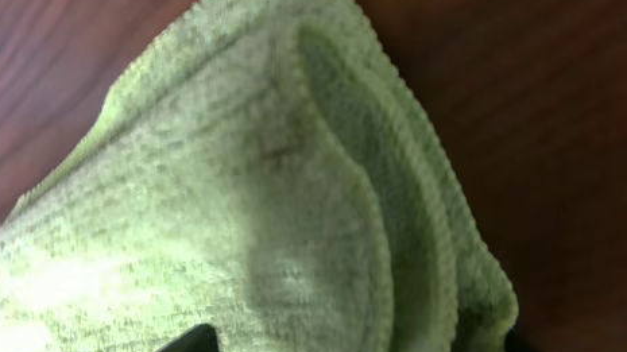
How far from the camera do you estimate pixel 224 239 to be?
0.363ft

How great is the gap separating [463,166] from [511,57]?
0.89 inches

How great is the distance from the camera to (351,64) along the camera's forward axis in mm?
87

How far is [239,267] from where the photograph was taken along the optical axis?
111 millimetres

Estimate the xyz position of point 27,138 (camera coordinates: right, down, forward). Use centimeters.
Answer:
(-10.8, -1.4, 17.6)

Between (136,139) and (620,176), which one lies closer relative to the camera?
(620,176)

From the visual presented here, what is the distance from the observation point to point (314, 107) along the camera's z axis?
90 mm

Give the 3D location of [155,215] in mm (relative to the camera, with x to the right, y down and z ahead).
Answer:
(-42, 11, 120)

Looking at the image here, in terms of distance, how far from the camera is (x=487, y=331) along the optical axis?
0.084 meters

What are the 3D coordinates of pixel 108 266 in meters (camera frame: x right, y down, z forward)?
(-0.063, 0.028, 0.140)

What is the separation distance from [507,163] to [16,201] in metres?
0.193

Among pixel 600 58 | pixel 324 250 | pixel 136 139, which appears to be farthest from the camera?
pixel 136 139

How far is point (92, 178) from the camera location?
13.3cm

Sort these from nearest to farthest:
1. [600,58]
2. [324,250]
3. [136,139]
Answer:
[600,58], [324,250], [136,139]

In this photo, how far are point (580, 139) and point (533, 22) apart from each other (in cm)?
2.3

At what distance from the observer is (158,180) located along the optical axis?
0.117m

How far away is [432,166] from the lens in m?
0.087

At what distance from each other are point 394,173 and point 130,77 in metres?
0.083

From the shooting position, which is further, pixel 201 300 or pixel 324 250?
pixel 201 300

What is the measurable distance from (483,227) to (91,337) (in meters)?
0.147

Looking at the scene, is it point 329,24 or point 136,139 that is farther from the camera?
point 136,139

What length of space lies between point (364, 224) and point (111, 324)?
11.0cm

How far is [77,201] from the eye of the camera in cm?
13.8
